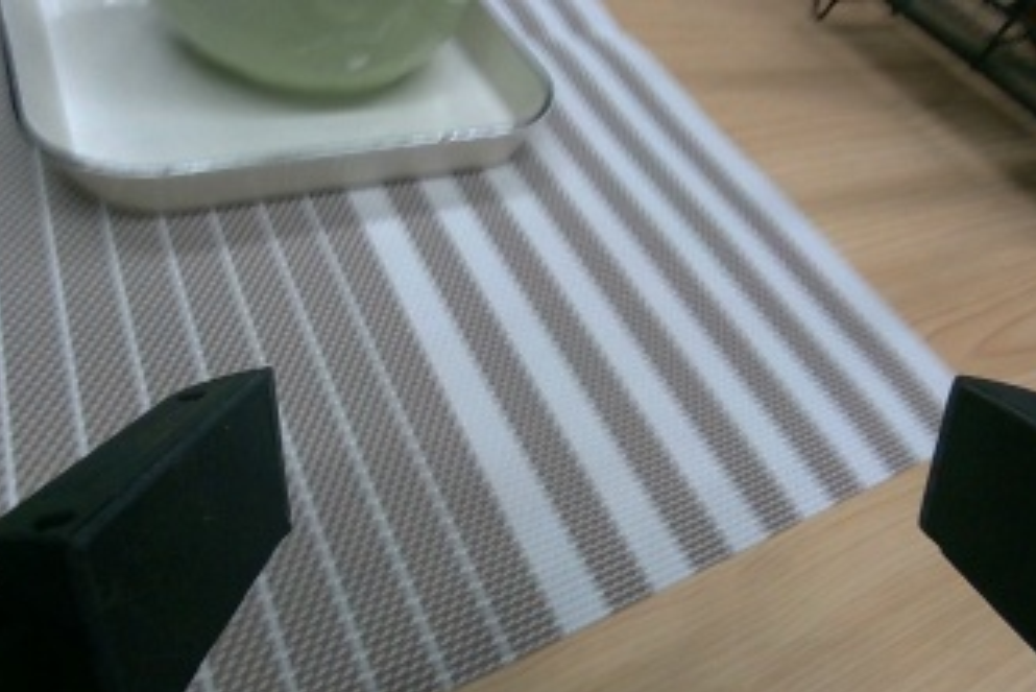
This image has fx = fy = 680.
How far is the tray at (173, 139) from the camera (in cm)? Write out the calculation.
Actual size: about 14.6 cm
Edges: (17, 106), (549, 106)
Size in the image = 549 - 17 = 532 px
Depth = focal length * actual size / size in the image = 680 * 14.6 / 532 = 18.7 cm
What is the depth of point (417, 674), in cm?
12.7
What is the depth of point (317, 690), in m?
0.122
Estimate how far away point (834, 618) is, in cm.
15.1
